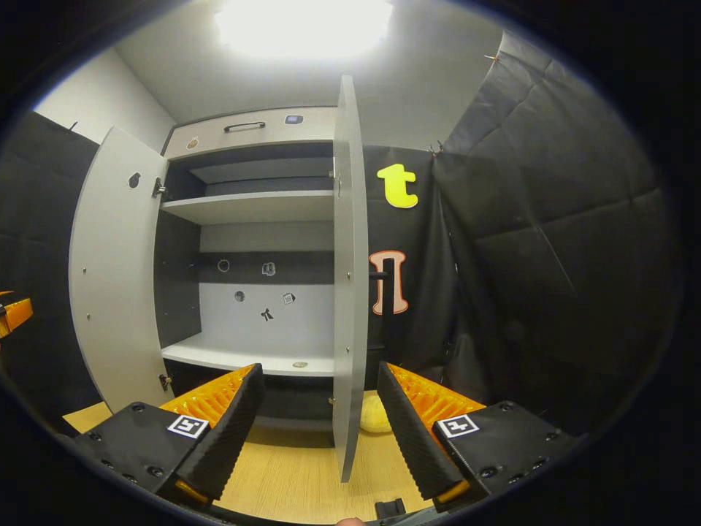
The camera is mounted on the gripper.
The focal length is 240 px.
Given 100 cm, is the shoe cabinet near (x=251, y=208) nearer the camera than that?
yes
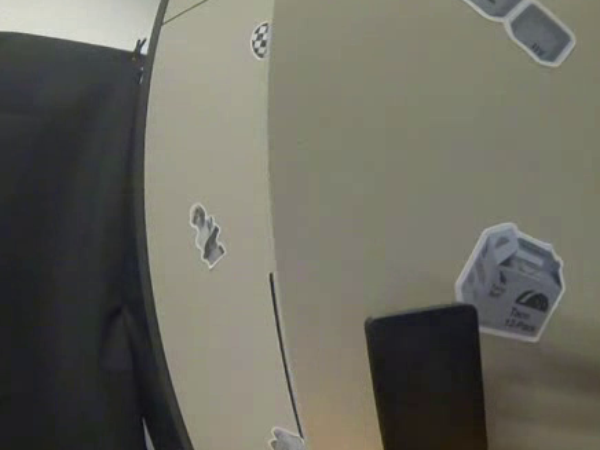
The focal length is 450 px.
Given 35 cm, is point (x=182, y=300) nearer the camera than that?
yes
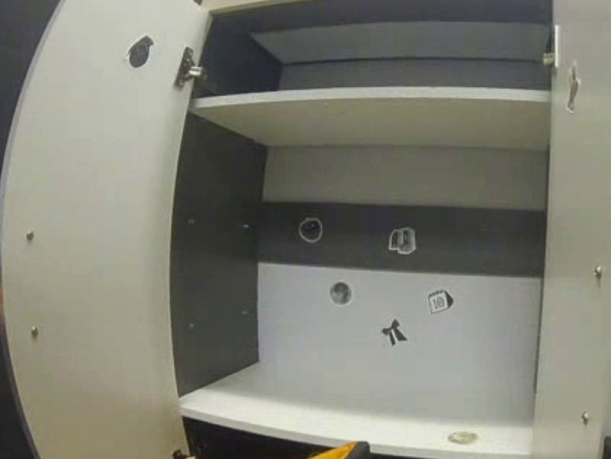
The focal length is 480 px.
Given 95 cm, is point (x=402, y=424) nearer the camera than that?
yes
